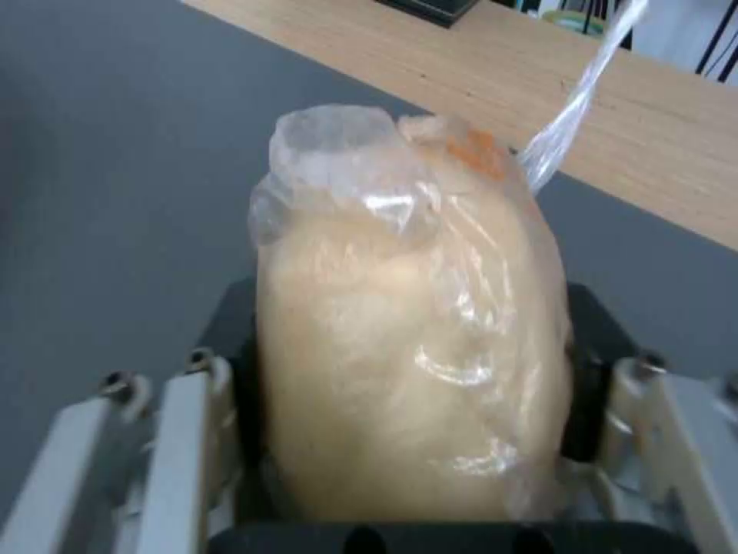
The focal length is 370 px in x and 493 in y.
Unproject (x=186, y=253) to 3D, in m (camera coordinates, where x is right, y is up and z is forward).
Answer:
(-0.061, 0.007, 0.127)

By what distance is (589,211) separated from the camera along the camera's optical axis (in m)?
0.172

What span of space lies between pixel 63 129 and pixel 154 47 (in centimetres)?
7.3

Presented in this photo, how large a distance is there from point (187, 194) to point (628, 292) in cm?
17.1

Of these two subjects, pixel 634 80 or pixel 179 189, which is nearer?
pixel 179 189

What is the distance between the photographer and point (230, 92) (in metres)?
0.191

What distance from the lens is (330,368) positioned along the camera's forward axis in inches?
3.08

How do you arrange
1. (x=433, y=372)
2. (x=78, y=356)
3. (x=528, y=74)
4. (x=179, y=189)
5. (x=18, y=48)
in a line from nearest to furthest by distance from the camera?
(x=433, y=372), (x=78, y=356), (x=179, y=189), (x=18, y=48), (x=528, y=74)

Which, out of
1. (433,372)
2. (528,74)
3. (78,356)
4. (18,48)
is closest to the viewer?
(433,372)

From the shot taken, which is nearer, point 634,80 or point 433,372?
point 433,372

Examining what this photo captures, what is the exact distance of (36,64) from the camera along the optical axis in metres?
0.184

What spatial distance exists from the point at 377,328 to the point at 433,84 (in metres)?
0.190

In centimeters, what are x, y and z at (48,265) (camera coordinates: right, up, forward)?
(-10.0, 0.4, 11.7)

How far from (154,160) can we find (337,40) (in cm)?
14.8

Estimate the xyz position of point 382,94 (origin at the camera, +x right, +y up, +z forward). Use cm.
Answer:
(0.7, 7.5, 20.4)

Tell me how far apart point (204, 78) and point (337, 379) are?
0.170 metres

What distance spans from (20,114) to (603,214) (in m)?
0.258

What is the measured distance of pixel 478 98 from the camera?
23.2cm

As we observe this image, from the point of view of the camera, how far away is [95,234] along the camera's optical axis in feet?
0.415

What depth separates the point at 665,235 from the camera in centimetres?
16.9

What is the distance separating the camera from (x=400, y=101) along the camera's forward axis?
0.201 meters

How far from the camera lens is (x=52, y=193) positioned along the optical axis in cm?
13.5

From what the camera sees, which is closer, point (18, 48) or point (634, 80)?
point (18, 48)
